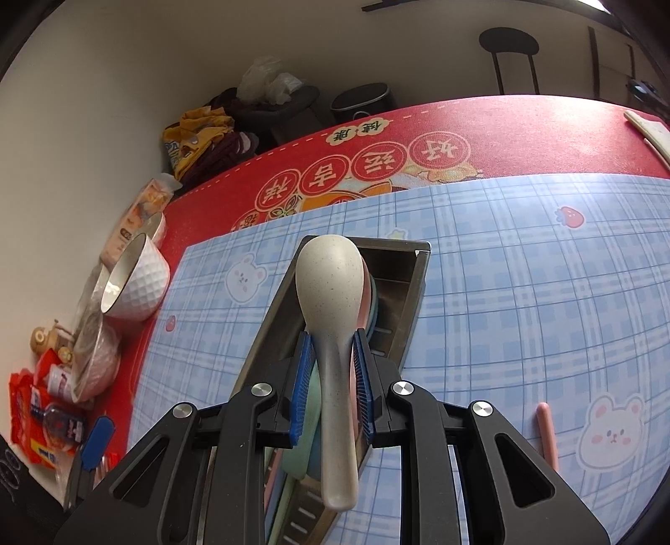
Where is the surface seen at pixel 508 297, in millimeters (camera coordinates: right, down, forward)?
(118, 12, 143)

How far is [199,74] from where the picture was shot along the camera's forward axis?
0.79 m

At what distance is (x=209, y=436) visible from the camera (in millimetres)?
62

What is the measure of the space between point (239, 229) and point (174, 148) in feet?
2.15

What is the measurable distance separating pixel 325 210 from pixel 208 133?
2.067 feet

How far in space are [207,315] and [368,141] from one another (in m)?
0.30

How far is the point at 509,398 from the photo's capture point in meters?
0.11

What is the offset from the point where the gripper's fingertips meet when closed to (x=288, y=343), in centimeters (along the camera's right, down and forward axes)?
(-3.2, 1.0, 5.2)

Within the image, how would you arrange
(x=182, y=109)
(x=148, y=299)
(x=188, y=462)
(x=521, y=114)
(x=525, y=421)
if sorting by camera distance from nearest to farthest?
(x=188, y=462) < (x=525, y=421) < (x=521, y=114) < (x=148, y=299) < (x=182, y=109)

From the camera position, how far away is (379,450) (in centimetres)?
13.1

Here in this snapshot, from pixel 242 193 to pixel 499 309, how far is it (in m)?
0.38

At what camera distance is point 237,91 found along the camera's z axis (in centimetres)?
74.7

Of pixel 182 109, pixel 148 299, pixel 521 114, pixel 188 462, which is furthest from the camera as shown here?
pixel 182 109

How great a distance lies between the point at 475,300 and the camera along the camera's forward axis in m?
0.15

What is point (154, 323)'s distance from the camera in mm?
318

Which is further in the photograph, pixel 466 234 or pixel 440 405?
pixel 466 234

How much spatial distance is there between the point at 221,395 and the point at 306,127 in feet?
3.42

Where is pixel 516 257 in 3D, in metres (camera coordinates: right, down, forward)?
(0.135, -0.016, 0.152)

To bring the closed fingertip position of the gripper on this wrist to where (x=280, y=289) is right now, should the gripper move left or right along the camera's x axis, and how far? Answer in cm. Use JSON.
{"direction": "left", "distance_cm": 3.6}

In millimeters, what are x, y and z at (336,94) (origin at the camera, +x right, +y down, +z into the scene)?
(23, -763, 880)

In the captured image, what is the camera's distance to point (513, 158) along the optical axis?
19.4 cm

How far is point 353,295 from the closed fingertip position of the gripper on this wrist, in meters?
0.03

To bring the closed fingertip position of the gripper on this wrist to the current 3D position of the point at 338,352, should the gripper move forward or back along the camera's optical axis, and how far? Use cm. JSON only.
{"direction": "back", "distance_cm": 1.8}

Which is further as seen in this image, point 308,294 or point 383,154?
point 383,154

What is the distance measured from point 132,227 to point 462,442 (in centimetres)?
72.9

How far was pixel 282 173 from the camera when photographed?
358 mm

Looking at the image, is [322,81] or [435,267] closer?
[435,267]
